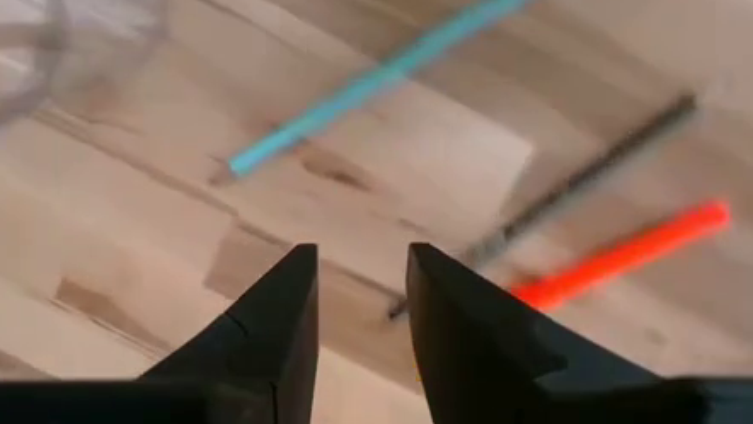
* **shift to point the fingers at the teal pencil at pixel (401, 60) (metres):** 0.024 to the right and 0.018 up
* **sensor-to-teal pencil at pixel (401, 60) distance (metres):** 0.232
